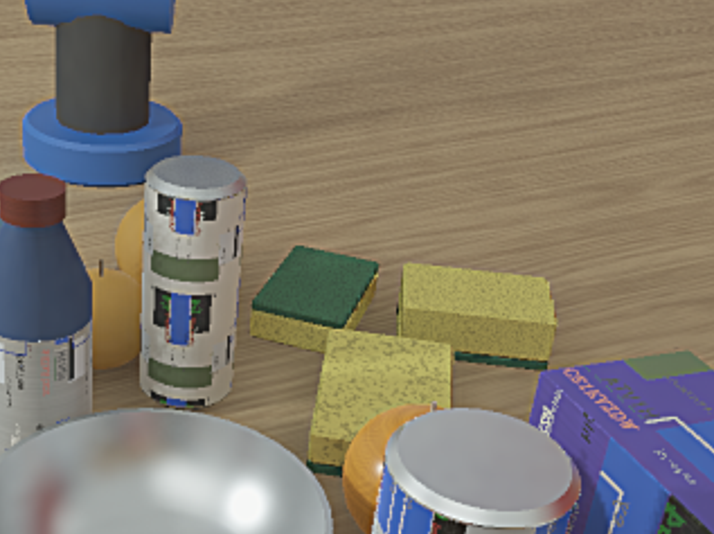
Please identify which of the spot at 393,233 and the sponge located at 478,314 is nearest the camera. Use a full sentence. In the depth comparison of the spot at 393,233 and the sponge located at 478,314, the closer one is the sponge located at 478,314.
Please identify which of the spot at 627,127 and the spot at 368,352 is nearest the camera. Use a full sentence. In the depth comparison of the spot at 627,127 and the spot at 368,352, the closer one is the spot at 368,352.
Please identify which of the spot at 127,55 and the spot at 575,526 is nearest the camera. Use a full sentence. In the depth comparison of the spot at 127,55 and the spot at 575,526, the closer one is the spot at 575,526.
